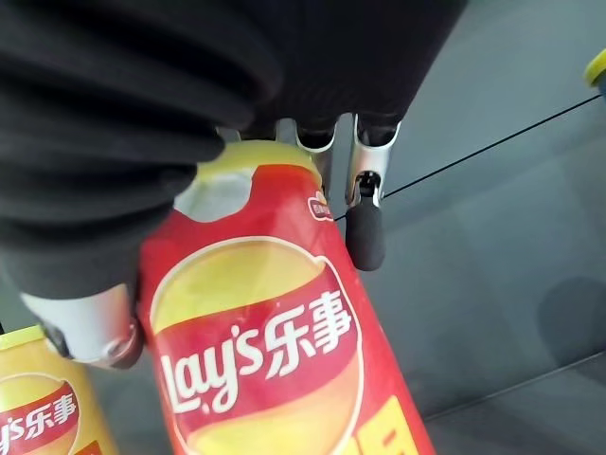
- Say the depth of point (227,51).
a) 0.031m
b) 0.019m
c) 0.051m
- c
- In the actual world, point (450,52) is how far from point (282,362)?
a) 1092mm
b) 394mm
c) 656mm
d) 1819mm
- b
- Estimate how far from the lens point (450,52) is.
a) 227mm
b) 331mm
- b
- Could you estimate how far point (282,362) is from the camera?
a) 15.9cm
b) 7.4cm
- b
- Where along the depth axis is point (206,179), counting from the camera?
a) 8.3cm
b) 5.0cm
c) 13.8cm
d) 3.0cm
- a
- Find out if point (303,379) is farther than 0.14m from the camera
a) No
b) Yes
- a
